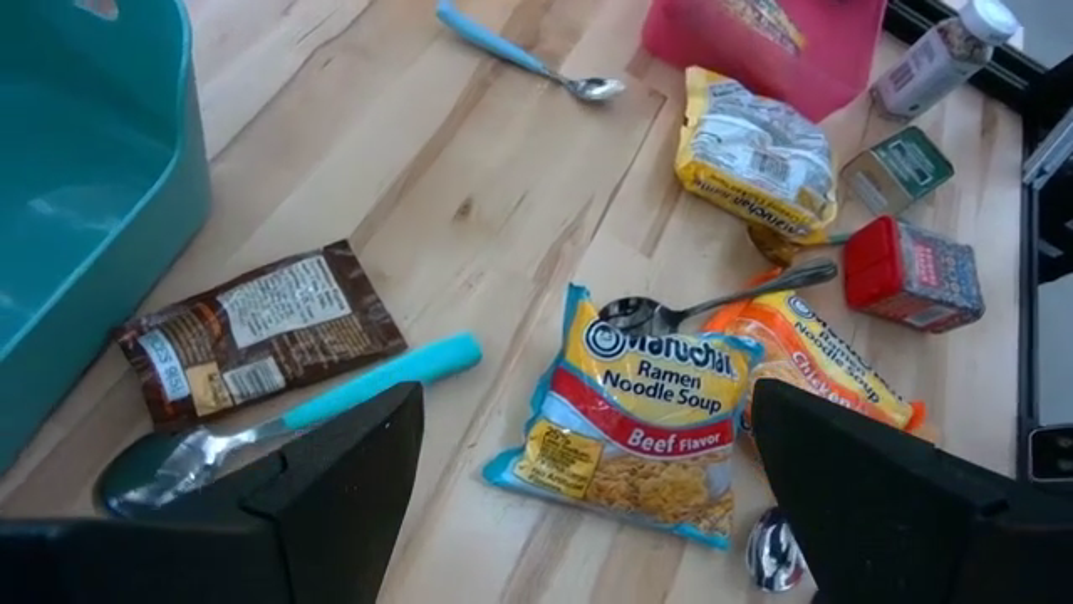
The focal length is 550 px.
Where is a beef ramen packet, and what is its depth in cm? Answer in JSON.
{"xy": [624, 453], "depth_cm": 27.8}
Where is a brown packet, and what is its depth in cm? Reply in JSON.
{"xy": [289, 326], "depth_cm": 28.7}
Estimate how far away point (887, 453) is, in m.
0.07
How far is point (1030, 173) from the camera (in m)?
0.56
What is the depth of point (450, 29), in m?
0.41
